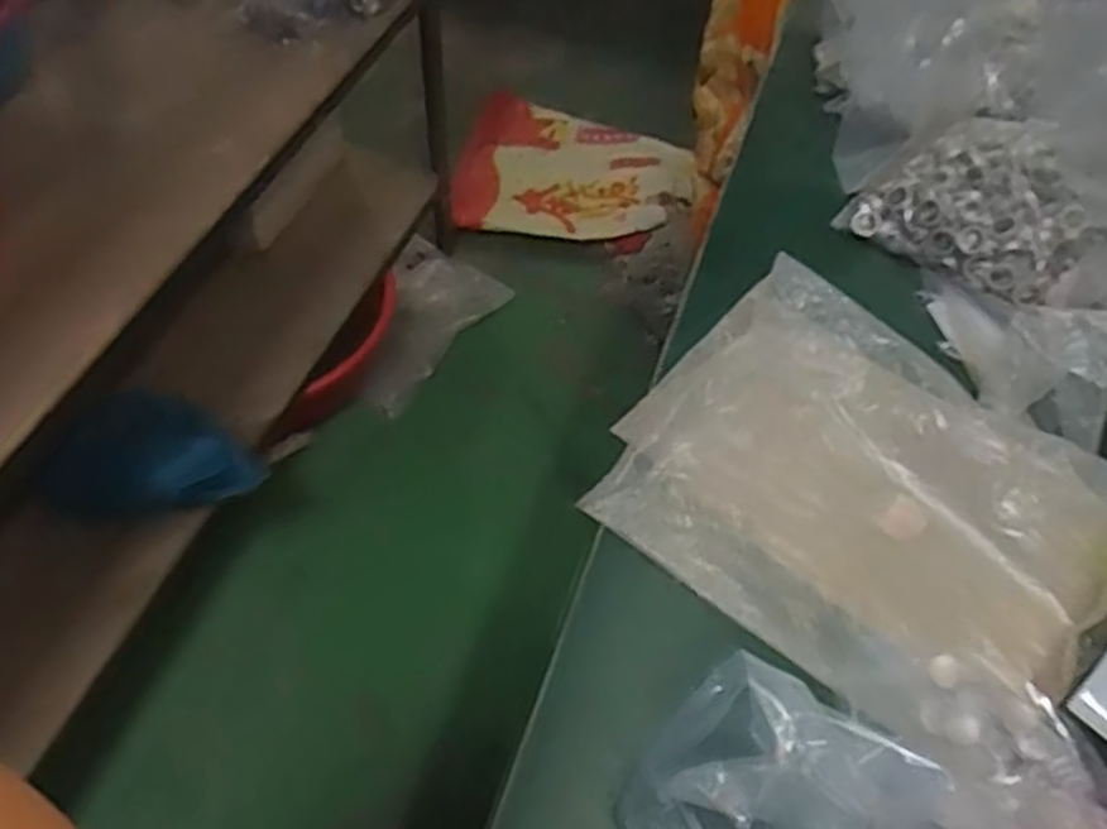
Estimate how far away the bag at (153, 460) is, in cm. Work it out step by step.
Edges: (41, 494), (259, 459)
Real size ≈ 29.5 cm
Apparent size = √((259 − 41)² + (494 − 459)²) = 221 px
Focal length ≈ 880 px
Distance = focal length × real size ÷ apparent size = 880 × 29.5 ÷ 221 = 117.5 cm
